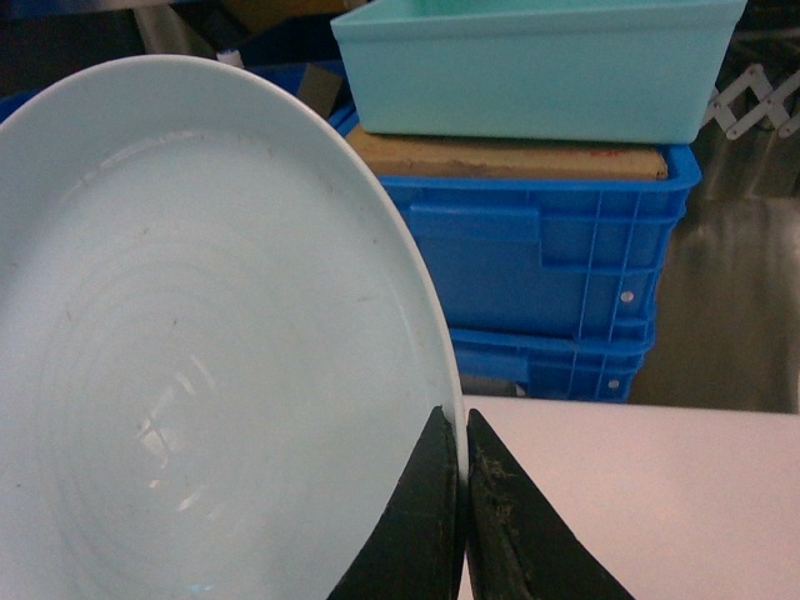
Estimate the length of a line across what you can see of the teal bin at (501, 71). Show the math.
Actual span ≈ 29.3 cm
Edge pixels: (348, 71), (718, 71)
Span in pixels = 718 − 348 = 370 px
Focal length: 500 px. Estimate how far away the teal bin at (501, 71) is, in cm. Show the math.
Depth = focal length × actual span ÷ span in pixels = 500 × 29.3 ÷ 370 = 39.6 cm
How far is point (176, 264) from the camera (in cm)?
13.1
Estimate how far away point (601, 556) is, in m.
0.36
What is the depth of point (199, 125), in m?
0.12
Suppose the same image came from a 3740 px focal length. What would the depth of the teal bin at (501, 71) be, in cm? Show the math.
Depth = focal length × actual span ÷ span in pixels = 3740 × 29.3 ÷ 370 = 296.2 cm
